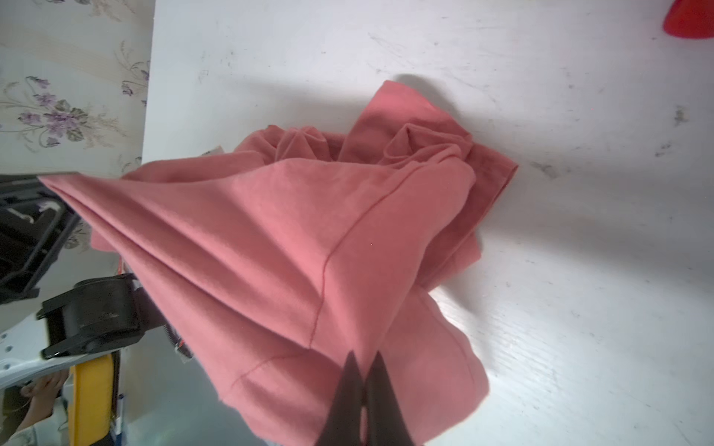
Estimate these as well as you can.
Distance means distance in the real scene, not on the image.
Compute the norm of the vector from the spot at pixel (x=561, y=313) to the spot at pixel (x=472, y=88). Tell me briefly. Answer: About 16.3 cm.
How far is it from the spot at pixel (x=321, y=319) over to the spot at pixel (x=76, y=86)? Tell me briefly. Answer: Roughly 70.9 cm.
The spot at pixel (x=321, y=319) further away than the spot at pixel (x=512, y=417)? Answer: No.
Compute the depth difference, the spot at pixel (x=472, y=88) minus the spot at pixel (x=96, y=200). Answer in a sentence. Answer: The spot at pixel (x=472, y=88) sits 6.6 cm further back.
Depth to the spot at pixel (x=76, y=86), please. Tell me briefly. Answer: Roughly 47.9 cm from the viewpoint.
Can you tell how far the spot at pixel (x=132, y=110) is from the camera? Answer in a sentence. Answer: The camera is 55.1 cm from the spot at pixel (x=132, y=110).
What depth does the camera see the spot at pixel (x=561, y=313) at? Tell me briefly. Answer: Estimated at 16.7 cm.
